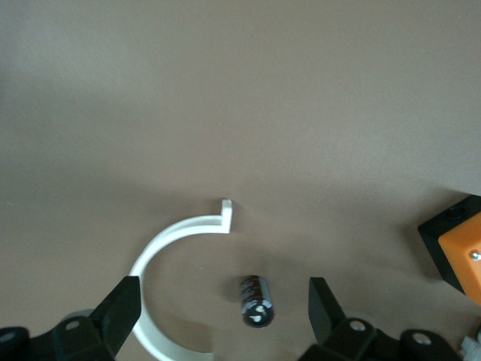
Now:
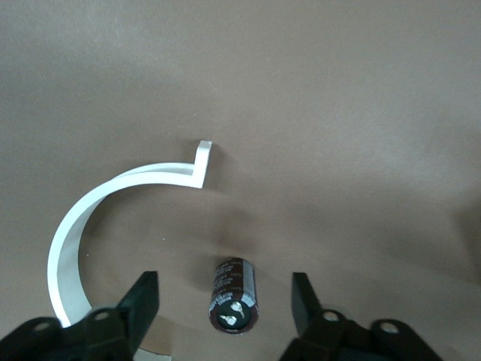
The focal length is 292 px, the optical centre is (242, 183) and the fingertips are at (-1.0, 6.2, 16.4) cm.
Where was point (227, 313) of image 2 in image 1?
[254, 314]
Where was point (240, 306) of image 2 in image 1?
[262, 308]
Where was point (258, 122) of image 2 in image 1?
[261, 182]
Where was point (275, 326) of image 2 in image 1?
[285, 321]
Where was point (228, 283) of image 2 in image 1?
[252, 294]
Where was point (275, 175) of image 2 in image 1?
[275, 216]
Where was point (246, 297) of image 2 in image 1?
[265, 302]
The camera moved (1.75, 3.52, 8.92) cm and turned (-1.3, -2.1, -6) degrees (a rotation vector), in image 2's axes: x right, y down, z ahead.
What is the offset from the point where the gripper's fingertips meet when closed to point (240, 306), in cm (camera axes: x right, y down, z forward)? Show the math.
Match in image 1: (262, 308)
Lens distortion: small
Without the rotation = (262, 308) rotated by (1.3, 2.1, 6) degrees = (260, 302)
Disparity in x = 260 - 240 = 20 px
Pixels from centre = 260 - 242 = 18 px
Depth = (focal length * move right - pixels from centre * move ahead) / disparity = (292 * 1.75 - 18 * 8.92) / 20 = (511 - 160.56) / 20 = 350.44 / 20 = 17.5 cm
Right of the camera = (x - centre x) * depth / focal length = (240 - 242) * 17.5 / 292 = -0.1 cm
Down from the camera = (y - centre y) * depth / focal length = (306 - 183) * 17.5 / 292 = 7.4 cm
Offset = (right, down, depth) - fingertips = (-0.1, 7.4, 17.5) - (-1.0, 6.2, 16.4) = (0.9, 1.2, 1.1) cm
Between the fingers? maybe
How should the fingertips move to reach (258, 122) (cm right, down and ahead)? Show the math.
Match in image 1: (261, 182)
Lens distortion: small
Without the rotation = (261, 182) rotated by (1.3, 2.1, 6) degrees = (272, 178)
Disparity in y = 178 - 122 = 56 px
Pixels from centre = 178 - 183 = -5 px
Depth = (focal length * move down - pixels from centre * move ahead) / disparity = (292 * 3.52 - (-5) * 8.92) / 56 = (1027.84 - (-44.6)) / 56 = 1072.44 / 56 = 19.2 cm
Right of the camera = (x - centre x) * depth / focal length = (258 - 242) * 19.2 / 292 = 1.1 cm
Down from the camera = (y - centre y) * depth / focal length = (122 - 183) * 19.2 / 292 = -4.0 cm
Offset = (right, down, depth) - fingertips = (1.1, -4.0, 19.2) - (-1.0, 6.2, 16.4) = (2.1, -10.2, 2.8) cm
Between the fingers? no
